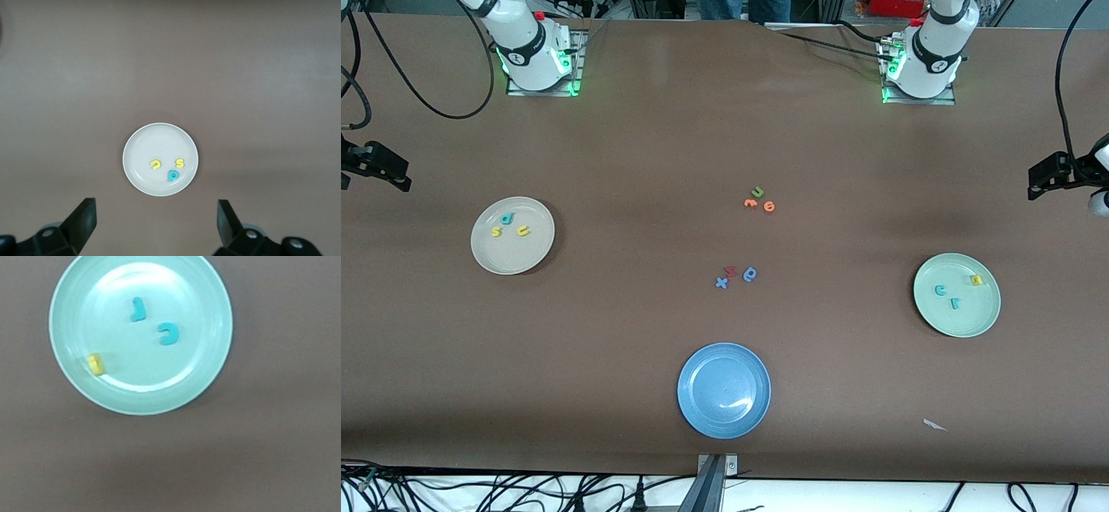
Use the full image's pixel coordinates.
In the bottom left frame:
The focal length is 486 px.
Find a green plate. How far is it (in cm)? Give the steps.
Position in the image: (128, 265)
Opposite edges: (49, 324), (232, 324)
Size in the image = 232 - 49 = 183 px
Actual size: about 19.9 cm
Distance from the camera = focal length * actual size / size in the image = 486 * 19.9 / 183 = 52.8 cm
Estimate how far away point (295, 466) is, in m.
0.57
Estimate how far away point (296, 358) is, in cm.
54.9
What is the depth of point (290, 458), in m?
0.56
